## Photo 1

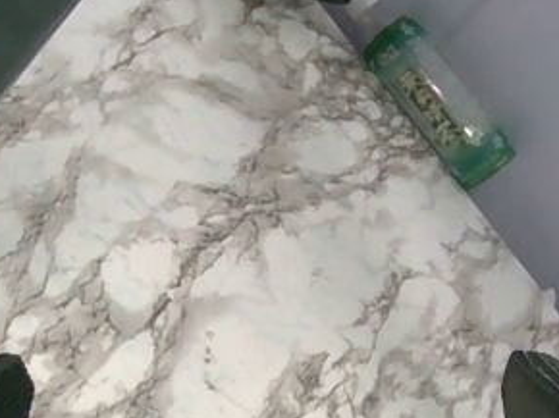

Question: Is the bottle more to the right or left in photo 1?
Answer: right

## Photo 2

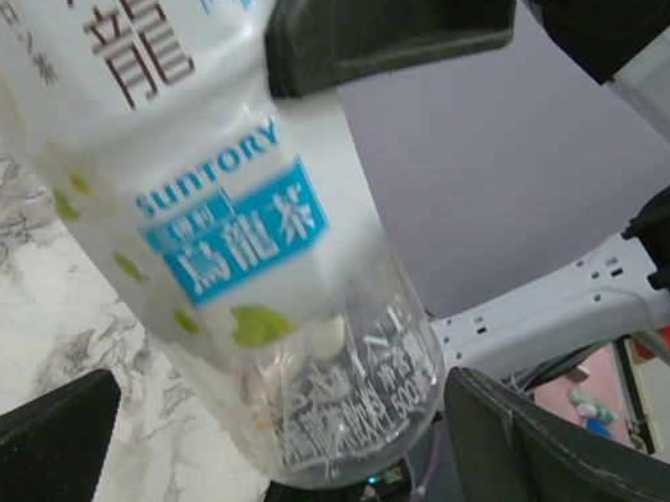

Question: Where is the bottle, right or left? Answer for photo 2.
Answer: left

